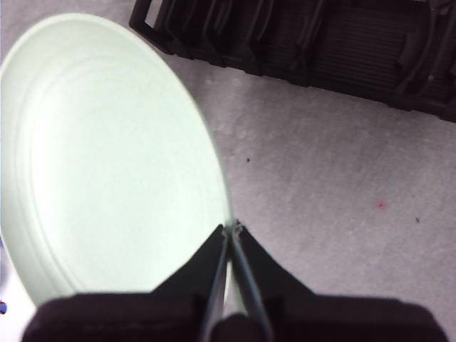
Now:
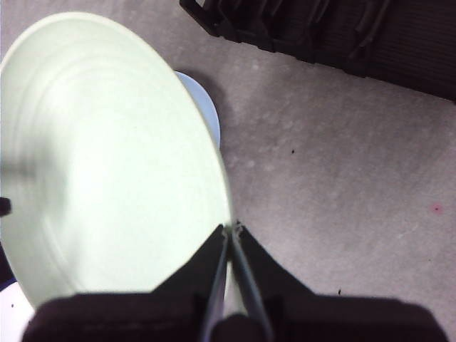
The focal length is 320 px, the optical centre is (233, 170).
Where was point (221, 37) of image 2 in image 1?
[175, 55]
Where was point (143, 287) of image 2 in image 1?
hidden
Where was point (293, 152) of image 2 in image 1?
[248, 160]
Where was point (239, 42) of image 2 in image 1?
[192, 59]
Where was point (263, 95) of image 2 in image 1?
[217, 108]
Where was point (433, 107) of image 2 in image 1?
[370, 111]
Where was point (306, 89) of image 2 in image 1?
[256, 100]
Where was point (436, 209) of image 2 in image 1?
[380, 205]
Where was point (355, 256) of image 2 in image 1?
[310, 256]
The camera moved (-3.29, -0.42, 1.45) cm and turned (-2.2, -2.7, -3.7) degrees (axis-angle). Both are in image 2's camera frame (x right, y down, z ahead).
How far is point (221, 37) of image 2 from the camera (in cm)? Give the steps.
In image 1: (175, 55)
Lens distortion: small
Corrected for the turn = (175, 55) rotated by (2.2, 2.7, 3.7) degrees = (198, 39)
Shift in x = 198 - 221 = -23 px
Pixels from centre = 198 - 233 = -35 px
Depth = (focal length * move right - pixels from centre * move ahead) / shift = (320 * (-3.29) - (-35) * 1.45) / (-23) = (-1052.8 - (-50.75)) / (-23) = -1002.05 / (-23) = 43.6 cm
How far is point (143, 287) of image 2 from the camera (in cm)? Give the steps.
In image 1: hidden, so can't triangulate
Estimated depth ~ 17.9 cm
